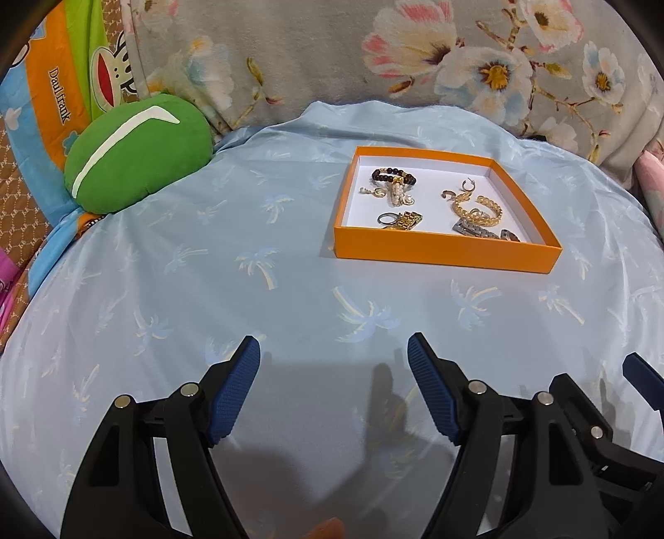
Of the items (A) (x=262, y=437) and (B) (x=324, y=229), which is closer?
(A) (x=262, y=437)

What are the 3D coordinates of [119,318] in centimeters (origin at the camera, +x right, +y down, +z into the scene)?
(-19.4, 4.5, 17.0)

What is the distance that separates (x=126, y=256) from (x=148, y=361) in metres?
0.18

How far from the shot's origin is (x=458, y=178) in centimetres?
30.7

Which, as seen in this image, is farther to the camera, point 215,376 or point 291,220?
point 291,220

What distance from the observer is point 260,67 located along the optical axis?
1.223 feet

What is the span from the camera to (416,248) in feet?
0.62

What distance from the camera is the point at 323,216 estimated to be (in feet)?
0.85

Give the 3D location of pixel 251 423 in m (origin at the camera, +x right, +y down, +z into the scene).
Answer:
(-0.044, 0.084, 0.116)

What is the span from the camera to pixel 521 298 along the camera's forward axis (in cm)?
16.1

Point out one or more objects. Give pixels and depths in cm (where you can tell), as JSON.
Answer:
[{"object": "green cushion", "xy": [136, 151], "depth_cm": 34.1}, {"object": "hoop earring", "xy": [468, 184]}, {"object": "floral blanket", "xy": [373, 54], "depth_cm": 33.8}, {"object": "gold woven bangle", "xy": [475, 214]}, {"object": "orange tray", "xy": [444, 251], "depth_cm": 18.4}, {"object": "dark bead bracelet", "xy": [393, 174]}]

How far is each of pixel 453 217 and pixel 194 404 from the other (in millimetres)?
266

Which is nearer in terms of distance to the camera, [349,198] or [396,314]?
[396,314]

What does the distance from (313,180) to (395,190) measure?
0.11 m

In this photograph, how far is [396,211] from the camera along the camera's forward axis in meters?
0.26

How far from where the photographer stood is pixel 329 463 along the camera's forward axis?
9.9 cm

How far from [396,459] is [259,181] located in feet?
1.10

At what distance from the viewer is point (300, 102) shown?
1.436 feet
